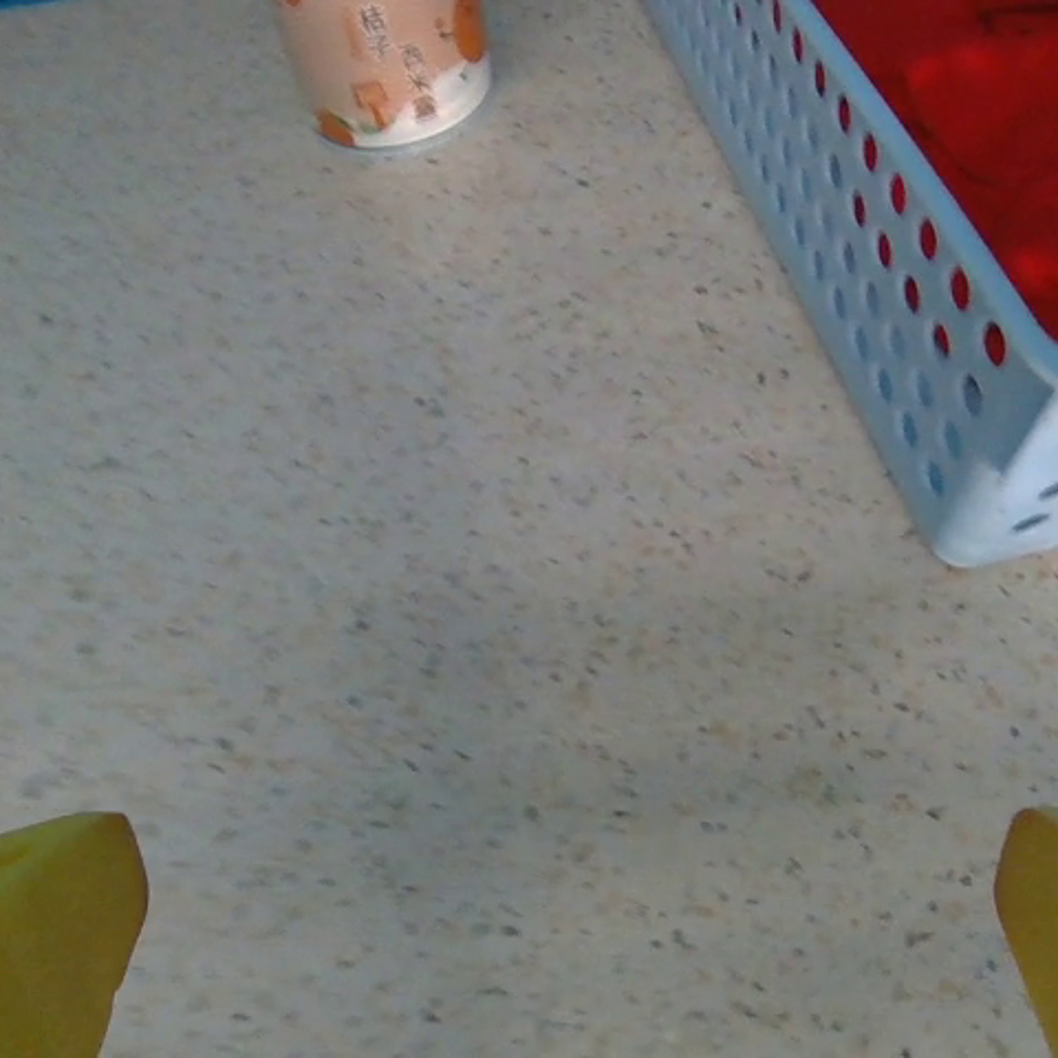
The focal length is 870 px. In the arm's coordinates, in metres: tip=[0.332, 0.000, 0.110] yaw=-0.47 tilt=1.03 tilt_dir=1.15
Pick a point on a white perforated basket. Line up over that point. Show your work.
White perforated basket: at (1023, 446)
Spot straight below the gripper: (610, 965)
Offset right in the picture ~ 0.081 m
Offset up in the picture ~ 0.078 m
Picture right, in the arm's axes = (cos(yaw), sin(yaw)) = (cos(-0.47), sin(-0.47)) = (0.892, -0.453)
Picture up, in the arm's axes = (-sin(yaw), cos(yaw)) = (0.453, 0.892)
Move = offset right * picture right + offset up * picture up = 0.081 * (0.892, -0.453) + 0.078 * (0.453, 0.892) = (0.108, 0.033) m
Target = tip + move = (0.332, 0.000) + (0.108, 0.033) = (0.440, 0.033) m
Distance to move = sqrt(0.108**2 + 0.033**2) = 0.113 m
Lined up already (within 0.02 m)? 0.113 >= 0.02, so no
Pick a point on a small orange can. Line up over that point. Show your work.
Small orange can: at (391, 71)
Spot straight below the gripper: (610, 965)
Offset right in the picture ~ -0.063 m
Offset up in the picture ~ 0.271 m
Picture right, in the arm's axes = (cos(yaw), sin(yaw)) = (cos(-0.47), sin(-0.47)) = (0.892, -0.453)
Picture up, in the arm's axes = (-sin(yaw), cos(yaw)) = (0.453, 0.892)
Move = offset right * picture right + offset up * picture up = -0.063 * (0.892, -0.453) + 0.271 * (0.453, 0.892) = (0.067, 0.270) m
Target = tip + move = (0.332, 0.000) + (0.067, 0.270) = (0.399, 0.270) m
Distance to move = sqrt(0.067**2 + 0.270**2) = 0.278 m
Lined up already (within 0.02 m)? 0.278 >= 0.02, so no
